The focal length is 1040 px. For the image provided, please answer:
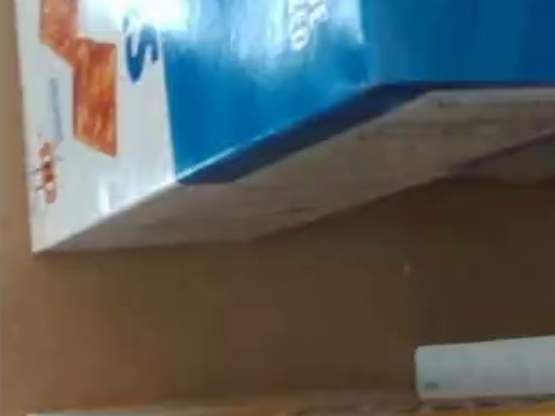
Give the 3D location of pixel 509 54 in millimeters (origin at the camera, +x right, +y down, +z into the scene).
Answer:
(31, -21, 141)

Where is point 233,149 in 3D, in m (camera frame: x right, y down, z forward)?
(-0.008, -0.010, 0.180)

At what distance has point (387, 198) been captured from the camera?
38.5 cm

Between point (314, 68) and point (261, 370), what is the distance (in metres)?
0.213

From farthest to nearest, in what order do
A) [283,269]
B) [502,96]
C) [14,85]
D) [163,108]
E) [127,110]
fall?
[283,269] → [14,85] → [127,110] → [163,108] → [502,96]

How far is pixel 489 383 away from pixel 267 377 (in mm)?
73

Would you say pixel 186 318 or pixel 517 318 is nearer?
pixel 186 318

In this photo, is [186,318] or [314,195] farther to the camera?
[186,318]

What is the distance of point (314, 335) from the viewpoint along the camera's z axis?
362 millimetres

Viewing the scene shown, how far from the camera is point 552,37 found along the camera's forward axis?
0.143 meters

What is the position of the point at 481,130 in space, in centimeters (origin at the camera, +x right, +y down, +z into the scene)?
(3.5, -1.3, 17.8)

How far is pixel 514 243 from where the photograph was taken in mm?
405

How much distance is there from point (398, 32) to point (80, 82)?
0.142 metres

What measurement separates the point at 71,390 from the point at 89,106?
4.16 inches

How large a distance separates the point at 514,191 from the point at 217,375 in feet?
0.470

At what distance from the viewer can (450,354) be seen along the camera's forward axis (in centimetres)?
35.5

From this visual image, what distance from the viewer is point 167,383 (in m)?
0.338

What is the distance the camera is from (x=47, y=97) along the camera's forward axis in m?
0.294

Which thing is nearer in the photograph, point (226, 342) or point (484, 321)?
point (226, 342)

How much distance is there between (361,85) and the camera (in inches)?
5.51

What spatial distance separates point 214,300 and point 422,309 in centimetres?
8.2

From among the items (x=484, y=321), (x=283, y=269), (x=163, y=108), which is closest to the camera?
(x=163, y=108)

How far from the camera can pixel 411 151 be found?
19.6 cm
